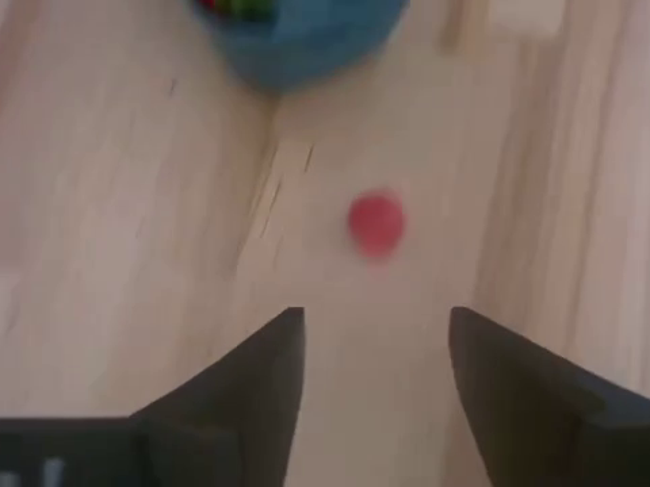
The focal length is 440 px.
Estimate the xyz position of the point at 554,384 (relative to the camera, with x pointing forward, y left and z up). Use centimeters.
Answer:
(6.5, -3.5, -2.2)

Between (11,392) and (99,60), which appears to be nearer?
(11,392)

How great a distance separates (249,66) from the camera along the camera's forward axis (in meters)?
0.198

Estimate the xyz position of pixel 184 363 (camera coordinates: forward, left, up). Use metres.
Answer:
(0.197, 0.062, -0.053)

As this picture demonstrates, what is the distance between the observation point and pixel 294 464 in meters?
0.193

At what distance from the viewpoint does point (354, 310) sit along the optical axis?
0.204 m

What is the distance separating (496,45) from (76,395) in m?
0.266

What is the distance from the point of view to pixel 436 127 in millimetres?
220

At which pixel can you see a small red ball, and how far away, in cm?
(377, 222), 19.0 cm

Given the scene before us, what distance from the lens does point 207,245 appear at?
205 mm

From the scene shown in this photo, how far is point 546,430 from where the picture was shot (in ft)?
0.210

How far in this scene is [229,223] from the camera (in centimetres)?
20.8

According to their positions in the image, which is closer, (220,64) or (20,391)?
(20,391)

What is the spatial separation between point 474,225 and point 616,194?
0.079m

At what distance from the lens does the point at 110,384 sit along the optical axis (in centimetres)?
19.5

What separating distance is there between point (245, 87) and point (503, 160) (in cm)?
13.4

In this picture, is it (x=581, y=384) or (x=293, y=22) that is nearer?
(x=581, y=384)

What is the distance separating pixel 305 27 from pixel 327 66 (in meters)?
0.032
